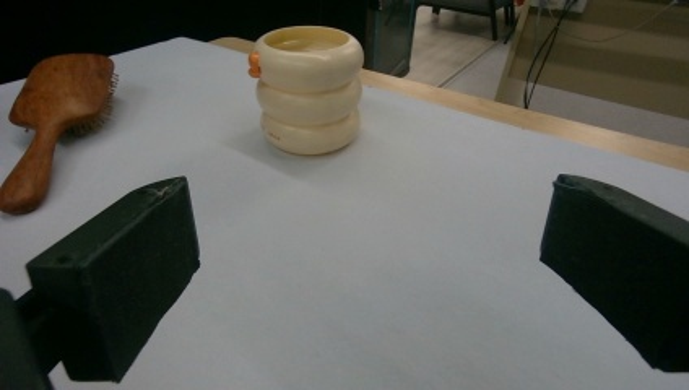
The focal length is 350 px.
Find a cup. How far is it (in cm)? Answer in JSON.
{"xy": [309, 90], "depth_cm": 30.4}
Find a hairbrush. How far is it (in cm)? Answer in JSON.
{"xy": [51, 122], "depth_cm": 33.4}
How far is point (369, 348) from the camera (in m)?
0.202
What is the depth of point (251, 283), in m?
0.235
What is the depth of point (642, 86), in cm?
120.2
